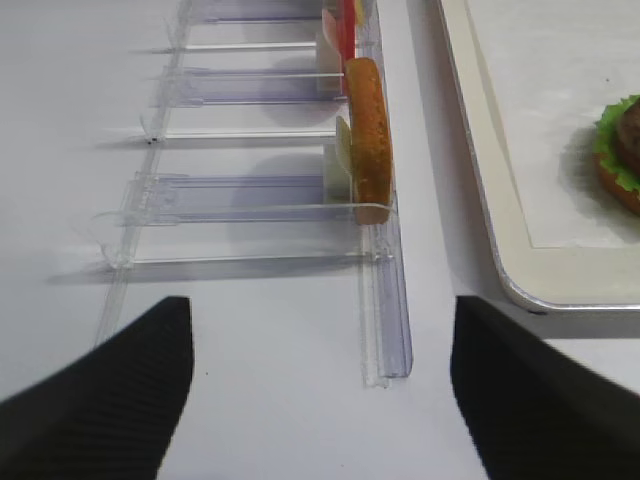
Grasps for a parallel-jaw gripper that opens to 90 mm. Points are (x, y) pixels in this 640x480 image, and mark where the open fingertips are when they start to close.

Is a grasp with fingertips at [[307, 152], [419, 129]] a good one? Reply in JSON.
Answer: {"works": true}

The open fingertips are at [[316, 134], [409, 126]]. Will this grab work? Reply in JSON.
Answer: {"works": true}

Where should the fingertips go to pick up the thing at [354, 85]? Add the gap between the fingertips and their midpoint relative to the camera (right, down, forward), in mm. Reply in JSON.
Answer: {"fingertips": [[324, 139], [400, 132]], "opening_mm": 44, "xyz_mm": [24, -47, 283]}

